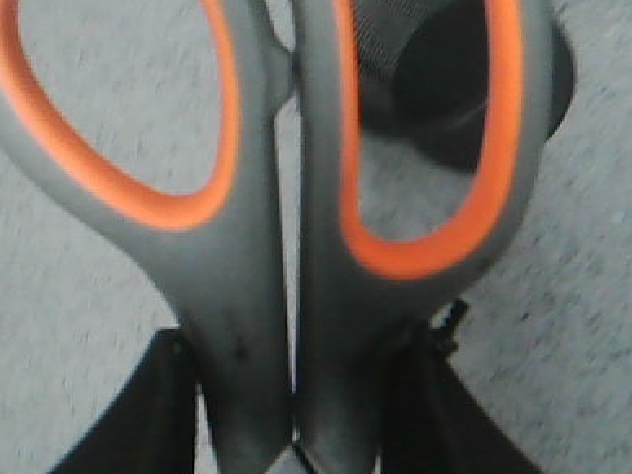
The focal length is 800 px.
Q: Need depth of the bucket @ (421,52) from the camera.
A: approximately 34.0 centimeters
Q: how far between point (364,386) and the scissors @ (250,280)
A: approximately 2.3 centimeters
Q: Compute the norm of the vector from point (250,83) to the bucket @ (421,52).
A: approximately 25.0 centimeters
